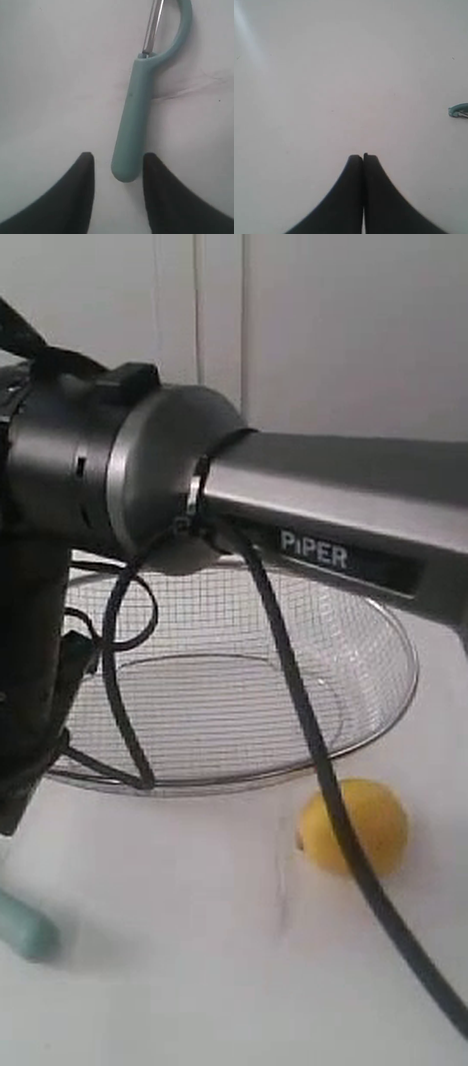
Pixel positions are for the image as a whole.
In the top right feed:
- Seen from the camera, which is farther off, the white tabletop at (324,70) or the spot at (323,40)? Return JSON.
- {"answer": "spot at (323,40)"}
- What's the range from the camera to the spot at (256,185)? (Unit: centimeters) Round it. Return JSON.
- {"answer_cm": 27}
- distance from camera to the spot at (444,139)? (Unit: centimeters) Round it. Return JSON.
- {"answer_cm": 29}
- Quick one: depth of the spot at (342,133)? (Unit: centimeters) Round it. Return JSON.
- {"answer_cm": 31}
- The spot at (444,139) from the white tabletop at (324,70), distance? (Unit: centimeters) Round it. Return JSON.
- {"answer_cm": 22}
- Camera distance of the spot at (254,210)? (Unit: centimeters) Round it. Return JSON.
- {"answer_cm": 25}
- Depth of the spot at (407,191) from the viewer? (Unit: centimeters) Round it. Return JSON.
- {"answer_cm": 25}
